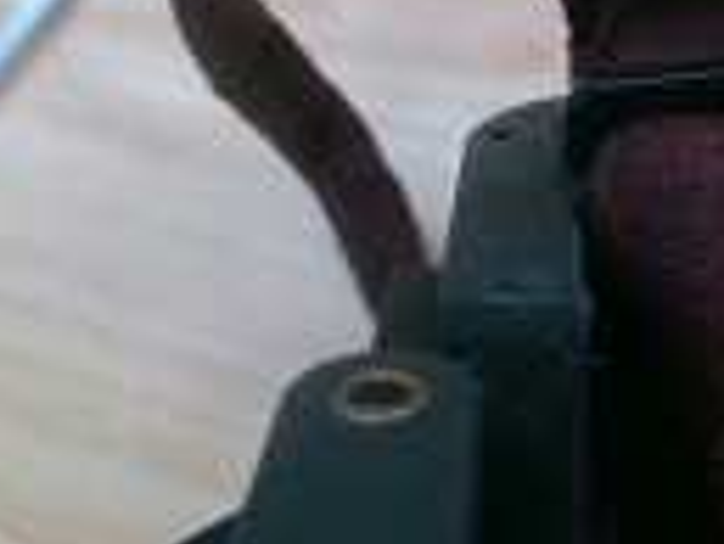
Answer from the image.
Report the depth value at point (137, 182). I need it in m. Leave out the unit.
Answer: 0.238
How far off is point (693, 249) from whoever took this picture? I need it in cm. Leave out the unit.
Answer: 8.3
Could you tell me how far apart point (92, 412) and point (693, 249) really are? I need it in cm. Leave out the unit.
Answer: 16.2
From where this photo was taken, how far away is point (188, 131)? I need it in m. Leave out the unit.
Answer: 0.238
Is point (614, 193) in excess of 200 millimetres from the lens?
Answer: Nope.
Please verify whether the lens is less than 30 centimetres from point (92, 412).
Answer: Yep.
